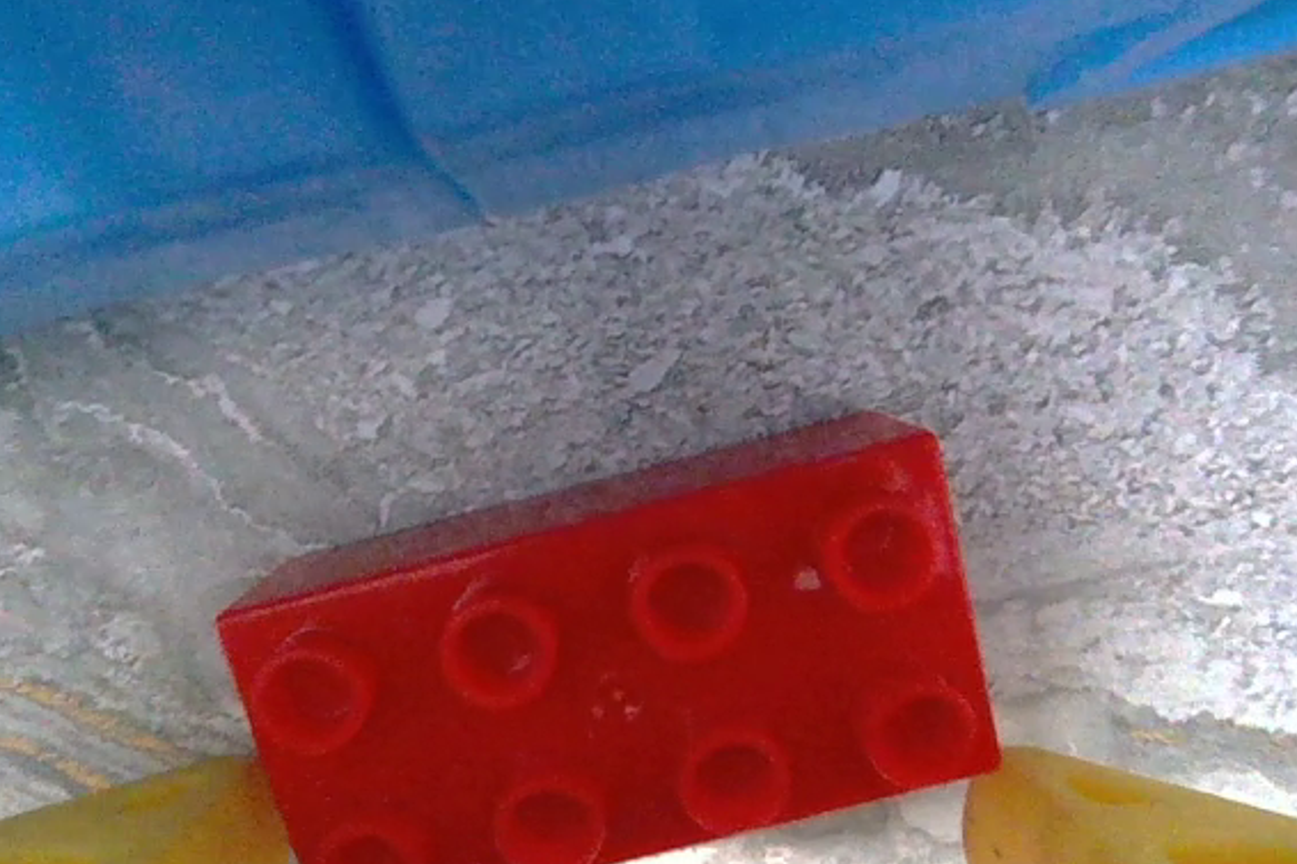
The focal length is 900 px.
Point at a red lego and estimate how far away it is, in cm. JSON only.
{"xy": [688, 652], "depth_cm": 7.4}
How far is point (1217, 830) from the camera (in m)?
0.070
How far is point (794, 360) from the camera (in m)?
0.092
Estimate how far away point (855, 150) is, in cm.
8.9
